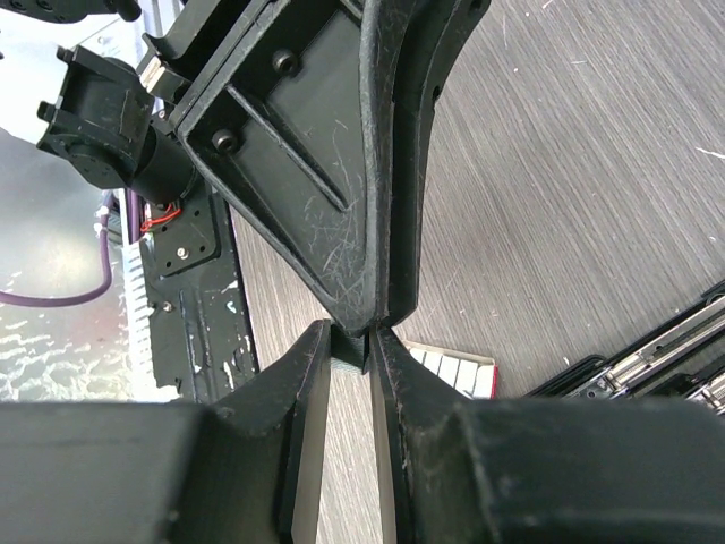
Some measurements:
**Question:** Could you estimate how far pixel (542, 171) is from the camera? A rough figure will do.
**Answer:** 34 centimeters

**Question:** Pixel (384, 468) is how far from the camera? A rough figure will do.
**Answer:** 9 centimeters

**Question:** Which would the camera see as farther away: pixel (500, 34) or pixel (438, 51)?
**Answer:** pixel (500, 34)

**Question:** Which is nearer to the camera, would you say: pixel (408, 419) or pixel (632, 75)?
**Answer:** pixel (408, 419)

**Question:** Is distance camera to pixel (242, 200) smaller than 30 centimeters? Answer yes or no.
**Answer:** yes

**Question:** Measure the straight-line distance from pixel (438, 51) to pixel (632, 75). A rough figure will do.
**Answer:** 28 centimeters

